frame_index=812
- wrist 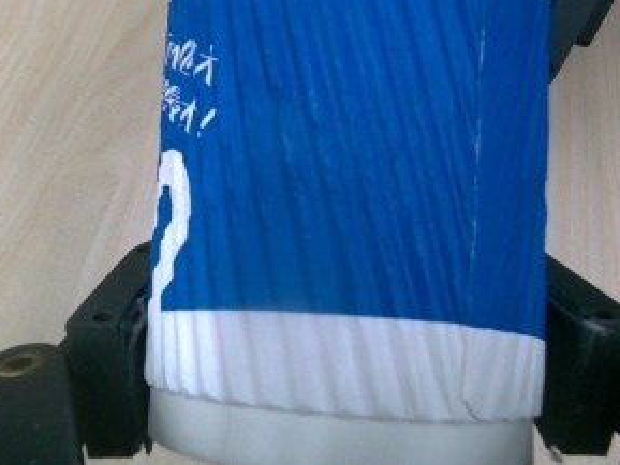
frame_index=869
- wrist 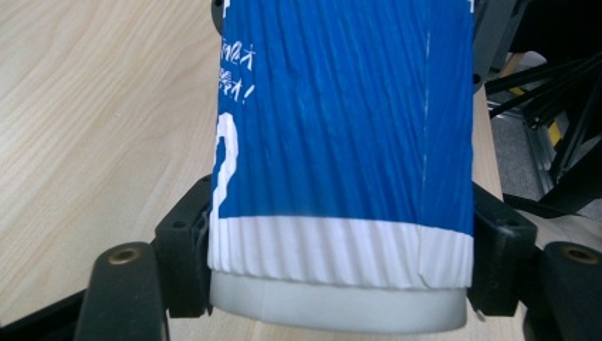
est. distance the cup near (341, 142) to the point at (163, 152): 18 cm.
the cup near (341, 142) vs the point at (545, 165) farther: The point at (545, 165).
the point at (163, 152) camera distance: 20 cm.
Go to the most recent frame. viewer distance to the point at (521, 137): 118 cm.
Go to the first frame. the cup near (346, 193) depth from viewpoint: 6 cm.
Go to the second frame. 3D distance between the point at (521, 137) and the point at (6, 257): 145 cm.
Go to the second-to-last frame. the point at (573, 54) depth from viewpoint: 25 cm.
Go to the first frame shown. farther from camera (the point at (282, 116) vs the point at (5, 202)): The point at (5, 202).
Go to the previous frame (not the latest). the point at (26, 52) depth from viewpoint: 22 cm.
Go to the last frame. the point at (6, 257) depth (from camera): 16 cm.
